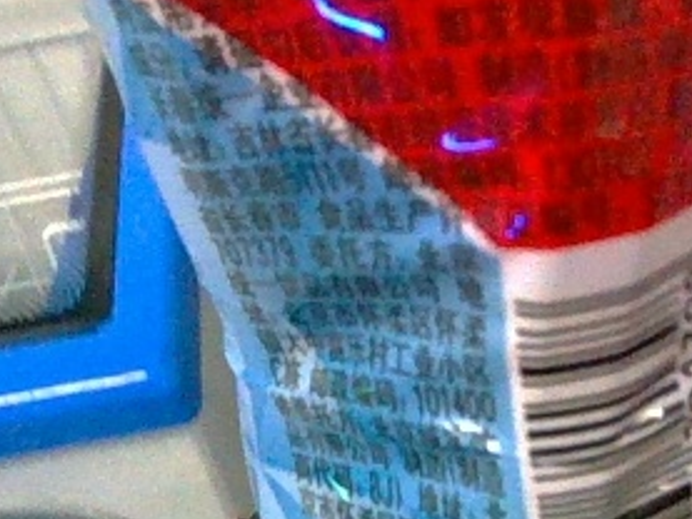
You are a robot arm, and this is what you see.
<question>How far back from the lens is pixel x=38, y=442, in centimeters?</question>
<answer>32.2 cm.</answer>
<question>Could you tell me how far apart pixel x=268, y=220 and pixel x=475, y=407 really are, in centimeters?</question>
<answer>1.7 cm.</answer>
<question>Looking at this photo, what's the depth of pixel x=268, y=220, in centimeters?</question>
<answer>6.3 cm.</answer>
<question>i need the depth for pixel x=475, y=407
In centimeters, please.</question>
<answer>6.0 cm.</answer>
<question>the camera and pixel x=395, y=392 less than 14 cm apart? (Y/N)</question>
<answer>Y.</answer>
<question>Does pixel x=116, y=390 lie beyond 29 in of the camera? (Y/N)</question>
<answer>N.</answer>
